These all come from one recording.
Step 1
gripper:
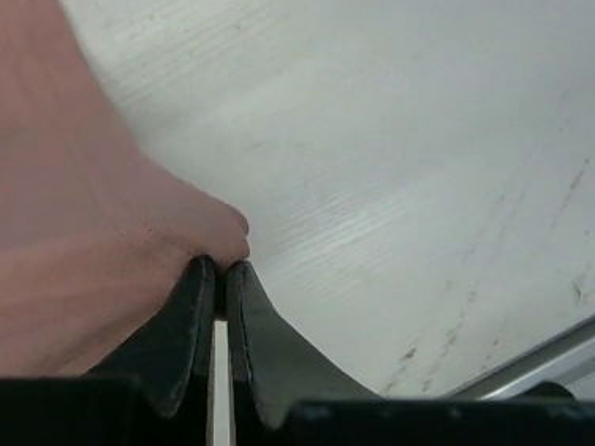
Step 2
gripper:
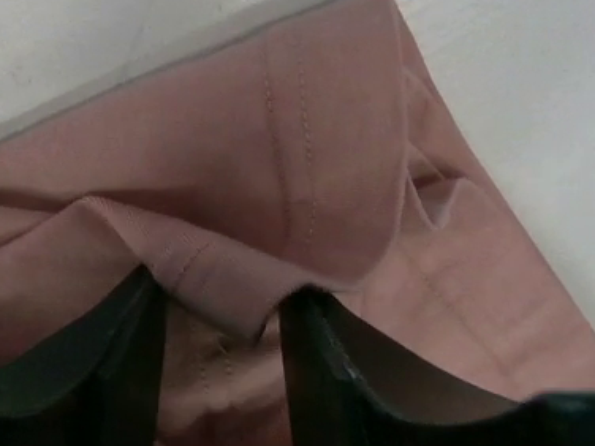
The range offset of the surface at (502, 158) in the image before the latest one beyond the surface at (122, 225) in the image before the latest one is 4.7 cm.
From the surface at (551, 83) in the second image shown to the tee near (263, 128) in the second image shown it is 7.2 cm.
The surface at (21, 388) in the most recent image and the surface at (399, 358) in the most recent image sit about 5.1 cm from each other.
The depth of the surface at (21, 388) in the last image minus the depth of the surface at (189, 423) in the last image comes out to -8.1 cm.
